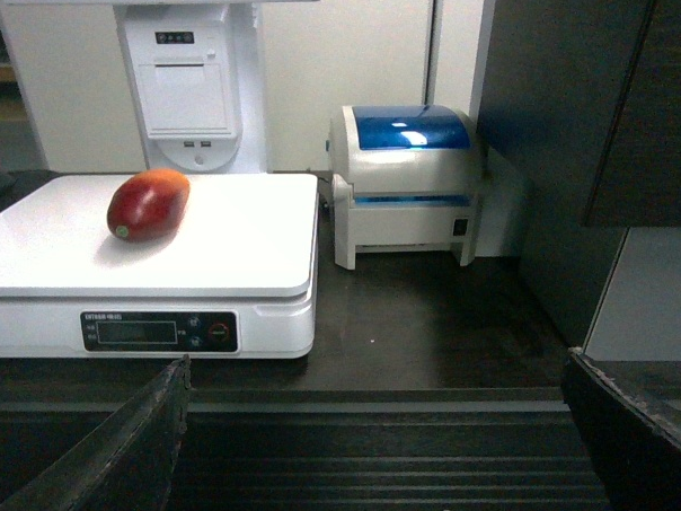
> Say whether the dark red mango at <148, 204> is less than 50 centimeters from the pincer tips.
Yep
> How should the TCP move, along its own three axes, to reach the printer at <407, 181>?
Right by 7.2 centimeters; down by 9.9 centimeters; forward by 41.2 centimeters
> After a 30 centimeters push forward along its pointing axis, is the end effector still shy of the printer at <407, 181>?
Yep
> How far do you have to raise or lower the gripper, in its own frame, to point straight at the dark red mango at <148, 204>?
Down by 8.4 centimeters
